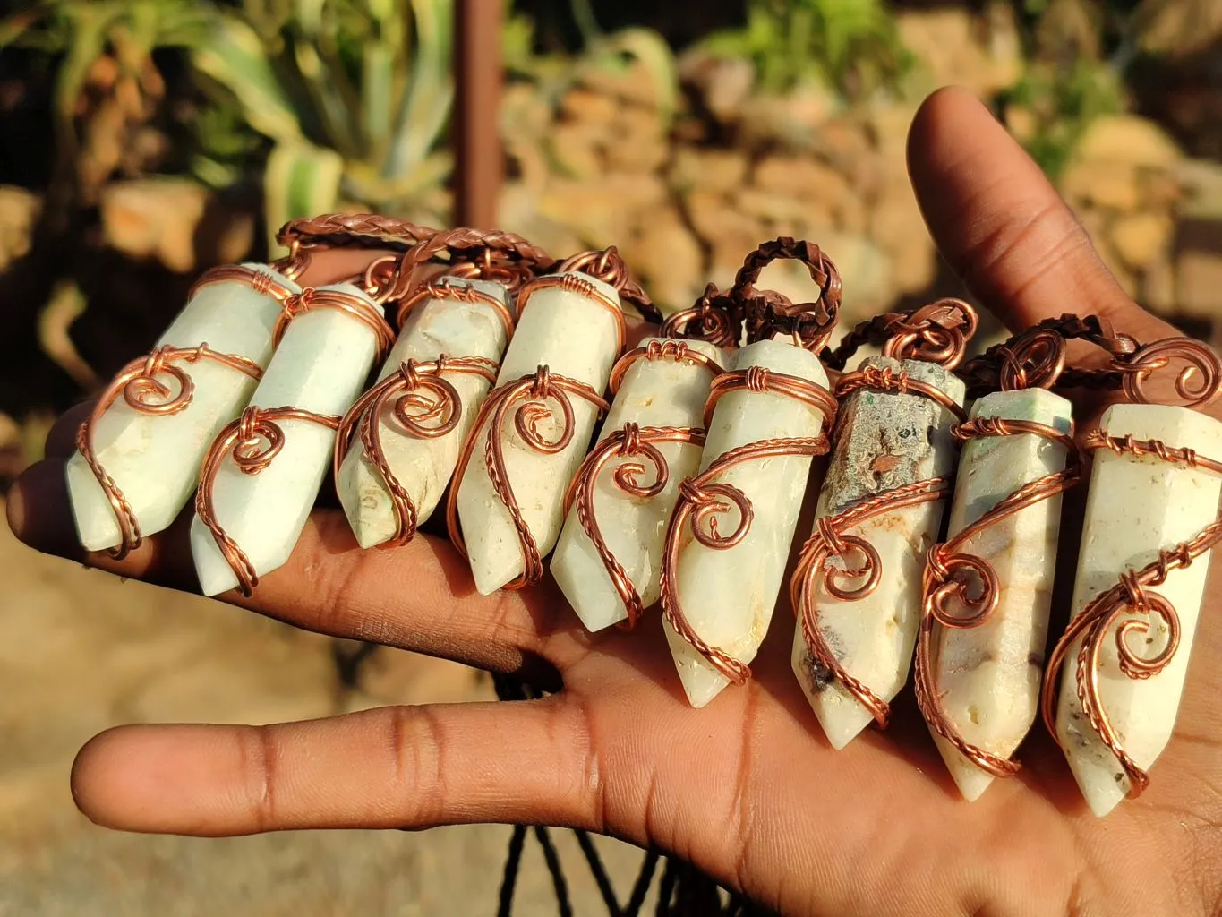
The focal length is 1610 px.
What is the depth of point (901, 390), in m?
0.219
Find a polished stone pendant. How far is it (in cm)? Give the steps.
Location: (996, 583)
Endpoints: (963, 792), (1025, 389)
Size in pixels = sqrt((1025 - 963)**2 + (792 - 389)**2) = 408 px
True size ~ 5.2 cm
Distance from the camera = focal length * true size / size in pixels = 1610 * 5.2 / 408 = 20.5 cm
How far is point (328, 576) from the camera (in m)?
0.230
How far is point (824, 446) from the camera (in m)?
0.219
